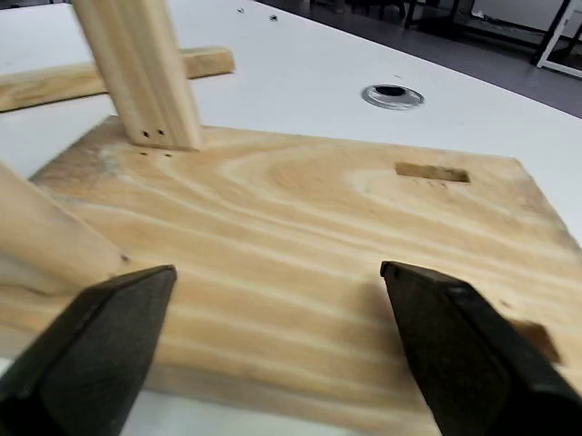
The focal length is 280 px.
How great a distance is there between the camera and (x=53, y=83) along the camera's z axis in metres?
0.241

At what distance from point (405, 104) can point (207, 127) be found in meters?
0.194

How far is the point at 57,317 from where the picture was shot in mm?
60

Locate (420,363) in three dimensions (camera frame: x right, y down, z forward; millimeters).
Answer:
(35, 33, 73)

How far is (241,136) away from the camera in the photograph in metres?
0.174

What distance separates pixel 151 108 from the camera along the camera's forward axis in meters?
0.158

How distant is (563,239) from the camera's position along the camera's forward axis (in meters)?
0.125

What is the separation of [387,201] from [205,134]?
118 mm

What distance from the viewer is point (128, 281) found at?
0.240 feet

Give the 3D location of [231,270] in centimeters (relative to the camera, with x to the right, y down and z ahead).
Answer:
(-2.2, 1.3, 10.5)

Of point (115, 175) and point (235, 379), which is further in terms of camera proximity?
point (115, 175)

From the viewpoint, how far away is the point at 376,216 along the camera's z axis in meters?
0.129

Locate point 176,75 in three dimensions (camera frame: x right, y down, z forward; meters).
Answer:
(-0.060, -0.088, 0.150)

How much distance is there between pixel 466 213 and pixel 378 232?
0.051 metres

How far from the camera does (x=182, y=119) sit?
161 mm

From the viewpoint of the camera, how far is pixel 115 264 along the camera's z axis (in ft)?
0.340

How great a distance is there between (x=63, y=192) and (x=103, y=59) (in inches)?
2.86

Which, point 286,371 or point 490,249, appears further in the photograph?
point 490,249

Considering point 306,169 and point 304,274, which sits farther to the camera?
point 306,169

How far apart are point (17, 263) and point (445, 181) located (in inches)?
7.41

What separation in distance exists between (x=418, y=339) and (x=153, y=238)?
4.09 inches
